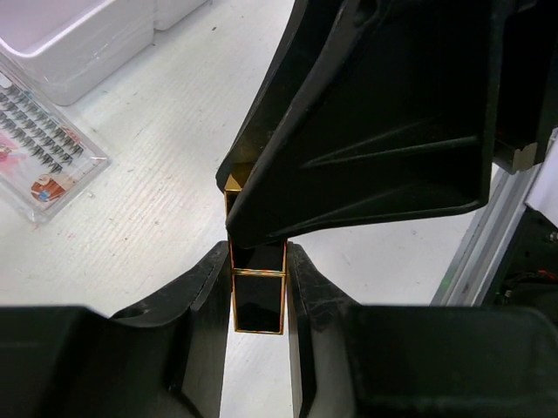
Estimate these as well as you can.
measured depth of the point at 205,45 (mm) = 277
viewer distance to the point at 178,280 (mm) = 99
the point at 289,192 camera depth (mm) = 106
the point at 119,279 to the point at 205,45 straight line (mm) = 194
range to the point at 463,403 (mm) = 29
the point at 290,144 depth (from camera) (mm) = 95
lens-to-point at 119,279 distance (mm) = 242
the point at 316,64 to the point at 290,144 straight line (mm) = 22
